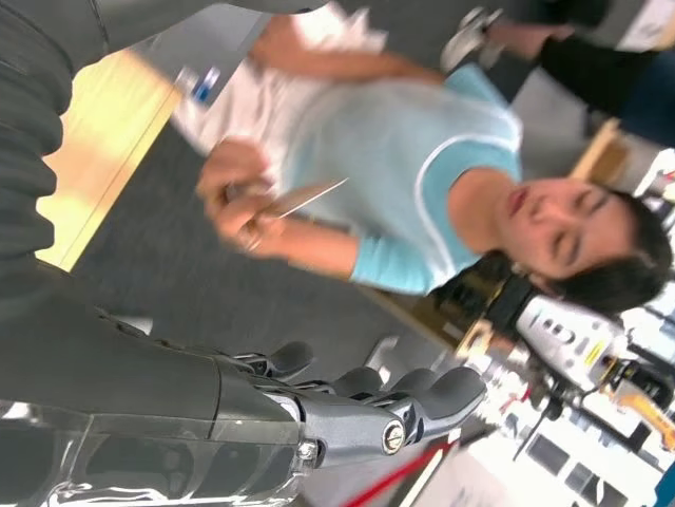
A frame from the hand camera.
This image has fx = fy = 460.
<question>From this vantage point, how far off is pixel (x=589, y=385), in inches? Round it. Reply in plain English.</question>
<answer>Pixel (x=589, y=385) lies at roughly 66 in from the camera.</answer>
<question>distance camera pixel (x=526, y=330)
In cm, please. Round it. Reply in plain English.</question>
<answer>From the viewpoint of this photo, pixel (x=526, y=330) is 178 cm away.</answer>
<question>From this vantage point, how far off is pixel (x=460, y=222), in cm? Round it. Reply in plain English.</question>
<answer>Looking through the camera, pixel (x=460, y=222) is about 72 cm away.</answer>
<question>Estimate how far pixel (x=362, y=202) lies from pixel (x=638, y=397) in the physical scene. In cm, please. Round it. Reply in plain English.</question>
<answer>The distance separating pixel (x=638, y=397) and pixel (x=362, y=202) is roughly 134 cm.</answer>
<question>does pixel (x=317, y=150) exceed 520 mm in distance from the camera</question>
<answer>yes</answer>
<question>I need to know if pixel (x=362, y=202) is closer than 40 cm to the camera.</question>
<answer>no</answer>
